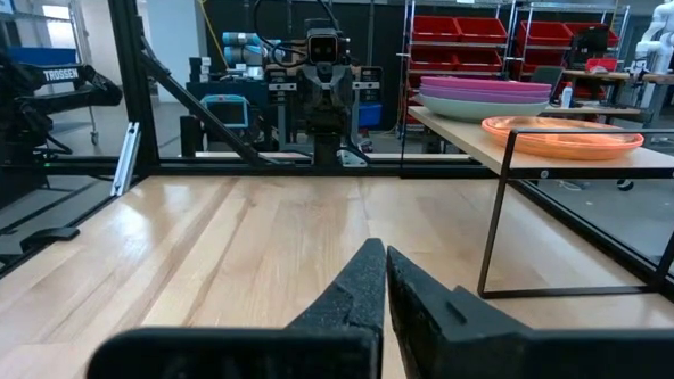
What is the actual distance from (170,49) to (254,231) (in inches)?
154.98

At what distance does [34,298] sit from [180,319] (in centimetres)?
15.7

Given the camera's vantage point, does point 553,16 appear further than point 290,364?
Yes

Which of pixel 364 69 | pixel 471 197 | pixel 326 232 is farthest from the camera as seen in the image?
pixel 471 197

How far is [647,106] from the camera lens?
300.4 cm

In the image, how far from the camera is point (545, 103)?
0.509 metres

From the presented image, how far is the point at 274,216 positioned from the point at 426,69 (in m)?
3.717

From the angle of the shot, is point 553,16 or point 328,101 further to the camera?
point 553,16

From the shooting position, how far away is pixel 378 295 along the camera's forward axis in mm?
71

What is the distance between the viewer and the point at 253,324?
0.335 metres

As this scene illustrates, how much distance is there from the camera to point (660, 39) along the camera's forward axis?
8.938ft

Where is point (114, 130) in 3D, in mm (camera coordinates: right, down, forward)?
(-2159, -574, 3582)

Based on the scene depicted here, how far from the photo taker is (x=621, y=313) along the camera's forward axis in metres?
0.354

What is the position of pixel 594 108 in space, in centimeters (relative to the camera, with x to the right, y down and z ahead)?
(213.3, -66.9, 299.7)

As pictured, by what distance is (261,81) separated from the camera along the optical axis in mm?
2600

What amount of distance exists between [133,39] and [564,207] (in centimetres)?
76.3

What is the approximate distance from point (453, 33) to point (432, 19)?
26.7 cm

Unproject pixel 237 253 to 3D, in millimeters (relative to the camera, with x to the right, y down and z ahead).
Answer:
(-122, 78, 454)

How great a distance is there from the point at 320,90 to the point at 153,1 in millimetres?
4017

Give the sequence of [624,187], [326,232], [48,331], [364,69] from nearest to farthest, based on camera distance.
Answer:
1. [48,331]
2. [326,232]
3. [364,69]
4. [624,187]

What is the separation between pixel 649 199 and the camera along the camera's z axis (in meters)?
2.879

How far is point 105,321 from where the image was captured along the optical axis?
33.6 cm

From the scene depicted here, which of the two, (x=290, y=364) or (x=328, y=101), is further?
(x=328, y=101)
